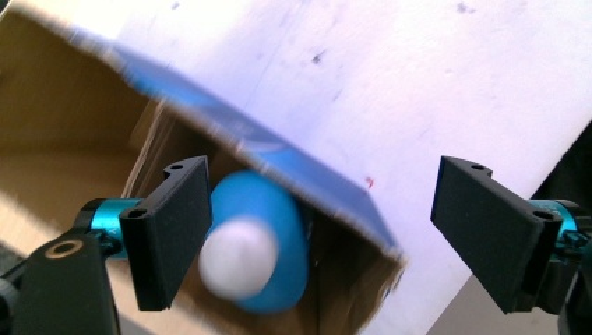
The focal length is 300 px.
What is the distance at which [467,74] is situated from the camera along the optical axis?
0.294 m

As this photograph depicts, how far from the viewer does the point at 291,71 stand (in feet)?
1.012

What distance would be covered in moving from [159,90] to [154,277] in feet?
0.392

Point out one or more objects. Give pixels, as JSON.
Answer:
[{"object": "cap", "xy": [238, 253]}]

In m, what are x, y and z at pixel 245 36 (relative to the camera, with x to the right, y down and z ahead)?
(-0.051, -0.133, 0.309)

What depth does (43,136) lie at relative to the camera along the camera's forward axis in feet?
0.728

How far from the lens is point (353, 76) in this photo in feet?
0.996

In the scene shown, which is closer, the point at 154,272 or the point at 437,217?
the point at 154,272

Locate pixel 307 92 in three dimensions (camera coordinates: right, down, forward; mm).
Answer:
(14, -75, 309)

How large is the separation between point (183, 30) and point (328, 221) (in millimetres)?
251

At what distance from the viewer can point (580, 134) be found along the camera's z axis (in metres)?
0.290

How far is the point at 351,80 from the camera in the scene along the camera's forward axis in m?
0.304

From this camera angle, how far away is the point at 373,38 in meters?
0.297

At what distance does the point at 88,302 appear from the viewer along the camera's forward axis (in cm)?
5.1

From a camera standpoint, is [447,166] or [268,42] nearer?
[447,166]

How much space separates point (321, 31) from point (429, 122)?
0.141 meters

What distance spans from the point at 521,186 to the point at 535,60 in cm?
12.2

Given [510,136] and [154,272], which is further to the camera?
[510,136]
